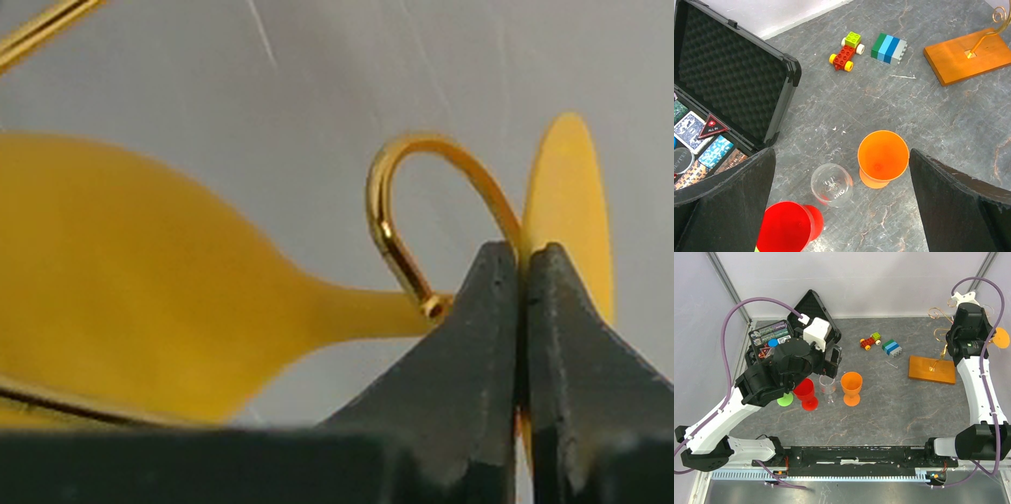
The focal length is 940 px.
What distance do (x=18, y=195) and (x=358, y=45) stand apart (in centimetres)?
16.6

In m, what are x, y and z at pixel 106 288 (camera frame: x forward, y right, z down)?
(0.193, -0.042, 0.006)

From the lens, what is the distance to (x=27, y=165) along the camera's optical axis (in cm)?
20.6

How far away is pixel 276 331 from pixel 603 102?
0.477 feet

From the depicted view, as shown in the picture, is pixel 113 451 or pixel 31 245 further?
pixel 31 245

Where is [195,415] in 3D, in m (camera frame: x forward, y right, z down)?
(0.191, -0.025, 0.031)

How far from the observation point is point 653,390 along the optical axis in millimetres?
85

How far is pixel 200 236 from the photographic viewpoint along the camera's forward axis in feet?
0.653

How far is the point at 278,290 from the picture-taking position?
7.64 inches

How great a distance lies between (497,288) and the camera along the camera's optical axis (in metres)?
0.119

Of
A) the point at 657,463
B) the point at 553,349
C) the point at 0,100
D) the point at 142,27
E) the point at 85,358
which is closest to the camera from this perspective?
the point at 657,463

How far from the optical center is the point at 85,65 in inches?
17.42

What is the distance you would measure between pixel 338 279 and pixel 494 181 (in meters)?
0.101

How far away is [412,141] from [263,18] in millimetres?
81

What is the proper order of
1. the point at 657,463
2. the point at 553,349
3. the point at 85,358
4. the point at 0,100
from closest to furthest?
the point at 657,463 < the point at 553,349 < the point at 85,358 < the point at 0,100

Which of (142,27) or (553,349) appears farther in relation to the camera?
(142,27)

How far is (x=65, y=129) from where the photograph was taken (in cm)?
47.0

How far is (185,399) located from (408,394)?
0.109 m

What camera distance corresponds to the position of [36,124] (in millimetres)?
481

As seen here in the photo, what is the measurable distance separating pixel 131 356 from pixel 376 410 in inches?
4.41

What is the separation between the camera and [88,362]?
19.2 centimetres

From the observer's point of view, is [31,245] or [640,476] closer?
[640,476]

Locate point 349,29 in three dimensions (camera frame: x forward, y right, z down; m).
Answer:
(0.337, 0.005, -0.080)
